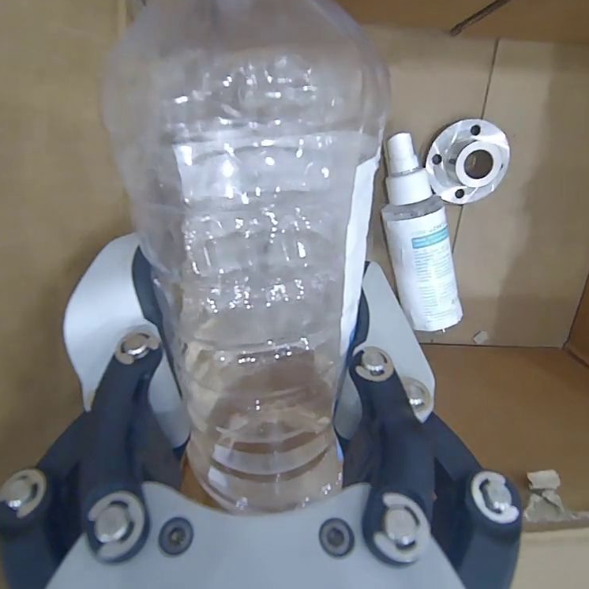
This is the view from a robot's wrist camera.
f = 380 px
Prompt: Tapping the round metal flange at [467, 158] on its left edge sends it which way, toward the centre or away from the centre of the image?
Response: away from the centre

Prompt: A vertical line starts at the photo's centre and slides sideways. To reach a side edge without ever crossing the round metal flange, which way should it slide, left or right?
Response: left

